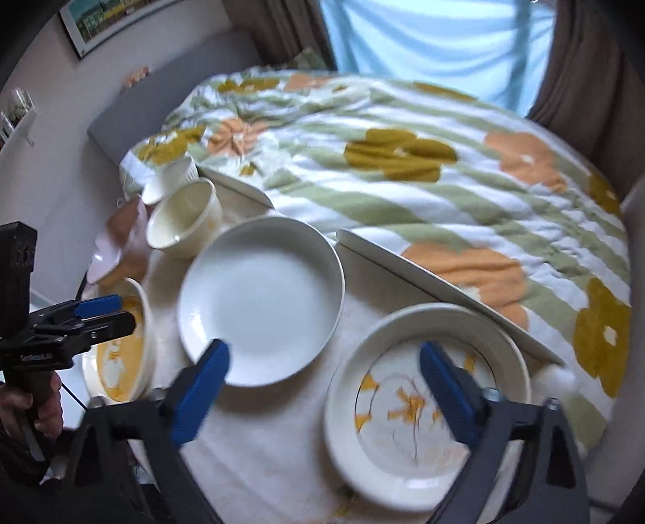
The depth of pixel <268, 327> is 9.3 inches.
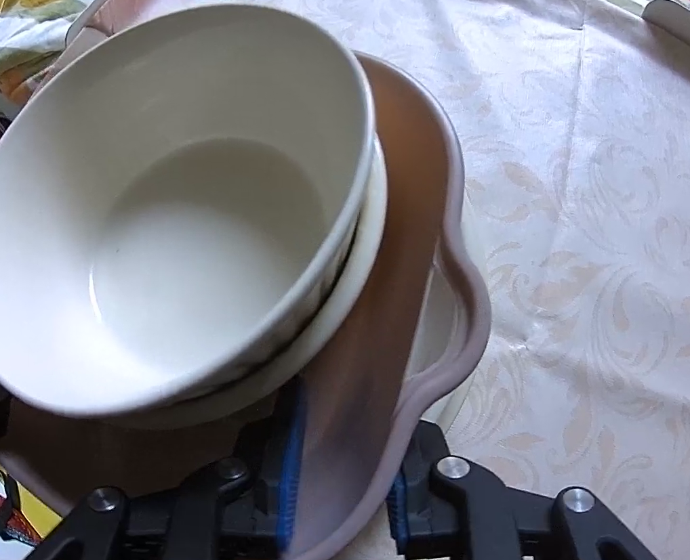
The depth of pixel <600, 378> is 6.1 inches.
